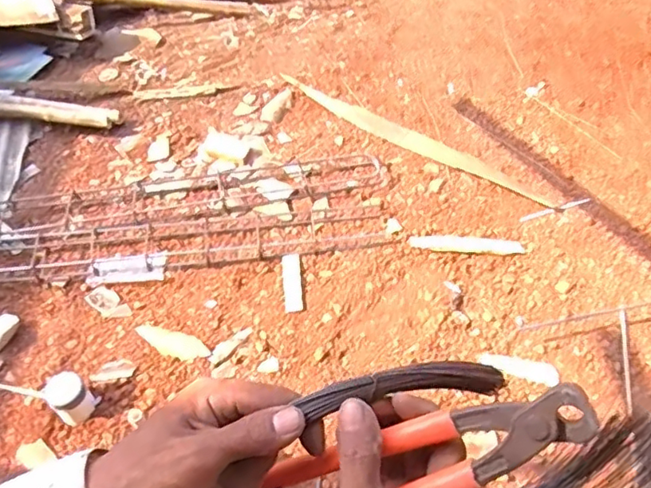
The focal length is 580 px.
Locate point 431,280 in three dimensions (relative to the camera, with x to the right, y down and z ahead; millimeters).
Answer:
(334, 115, 1822)

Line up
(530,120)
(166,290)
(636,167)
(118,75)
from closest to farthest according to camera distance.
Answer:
(166,290) → (636,167) → (530,120) → (118,75)

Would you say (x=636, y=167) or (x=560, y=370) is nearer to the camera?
(x=560, y=370)

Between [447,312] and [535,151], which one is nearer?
[447,312]

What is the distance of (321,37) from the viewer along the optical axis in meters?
2.680

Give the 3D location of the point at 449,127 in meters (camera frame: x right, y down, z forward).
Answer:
(0.490, -0.461, 2.278)

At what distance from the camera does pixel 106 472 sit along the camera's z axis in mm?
317

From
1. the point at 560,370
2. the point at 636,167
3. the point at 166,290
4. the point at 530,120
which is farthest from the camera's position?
the point at 530,120

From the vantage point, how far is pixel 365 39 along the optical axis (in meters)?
2.666

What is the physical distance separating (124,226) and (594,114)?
72.05 inches

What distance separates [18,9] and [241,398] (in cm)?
256.7

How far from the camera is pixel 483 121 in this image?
229.2 centimetres

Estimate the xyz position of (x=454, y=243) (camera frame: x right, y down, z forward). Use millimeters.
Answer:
(428, -1, 1917)

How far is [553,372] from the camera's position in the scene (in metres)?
1.591

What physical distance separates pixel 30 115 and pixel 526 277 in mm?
1970

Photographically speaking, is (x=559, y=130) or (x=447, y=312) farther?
(x=559, y=130)

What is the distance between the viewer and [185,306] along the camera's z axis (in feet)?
5.834

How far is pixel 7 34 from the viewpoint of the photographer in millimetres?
2412

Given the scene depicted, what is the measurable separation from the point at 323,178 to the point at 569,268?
891 millimetres

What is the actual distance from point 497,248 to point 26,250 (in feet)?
5.105

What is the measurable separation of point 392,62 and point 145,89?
1.080 meters

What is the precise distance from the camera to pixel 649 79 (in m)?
2.304

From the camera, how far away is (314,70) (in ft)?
8.329
